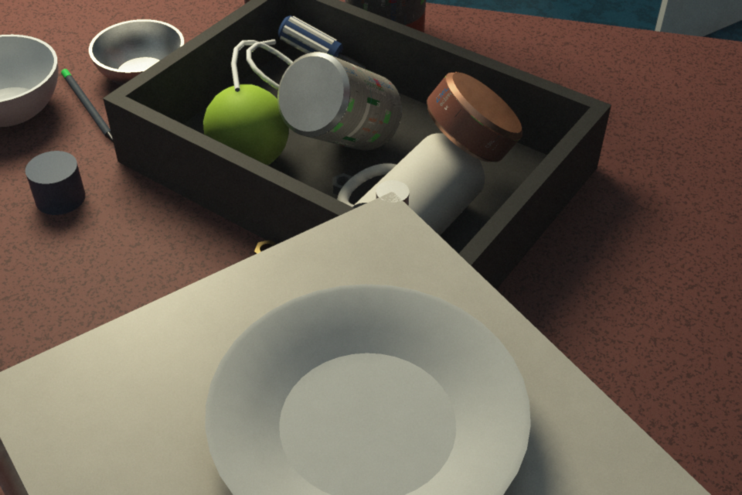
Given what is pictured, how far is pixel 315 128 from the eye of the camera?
0.839 meters

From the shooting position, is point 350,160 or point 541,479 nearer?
point 541,479

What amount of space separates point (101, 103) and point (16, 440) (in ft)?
1.982

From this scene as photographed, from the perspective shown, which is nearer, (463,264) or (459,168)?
(463,264)

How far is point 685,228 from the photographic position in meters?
0.869

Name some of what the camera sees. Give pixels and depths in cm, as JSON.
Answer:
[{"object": "plate", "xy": [367, 399], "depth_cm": 46.4}, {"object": "cylinder", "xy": [56, 182], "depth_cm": 85.2}]

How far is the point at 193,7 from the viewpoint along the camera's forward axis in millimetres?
1126

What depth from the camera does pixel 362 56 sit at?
3.301 feet

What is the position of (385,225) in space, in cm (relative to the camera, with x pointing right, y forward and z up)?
(0.8, 55.4, 1.3)

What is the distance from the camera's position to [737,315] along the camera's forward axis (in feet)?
2.615

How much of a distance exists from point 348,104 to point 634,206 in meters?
0.281

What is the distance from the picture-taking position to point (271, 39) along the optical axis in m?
1.031

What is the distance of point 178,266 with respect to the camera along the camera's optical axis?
83.2 centimetres

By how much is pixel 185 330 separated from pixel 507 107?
46.0cm

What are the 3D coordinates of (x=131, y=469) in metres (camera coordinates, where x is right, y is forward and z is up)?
(-0.109, 0.440, -0.101)

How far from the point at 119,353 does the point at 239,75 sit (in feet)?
1.881

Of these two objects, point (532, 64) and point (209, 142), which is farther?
point (532, 64)

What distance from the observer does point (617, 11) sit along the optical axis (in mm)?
2326
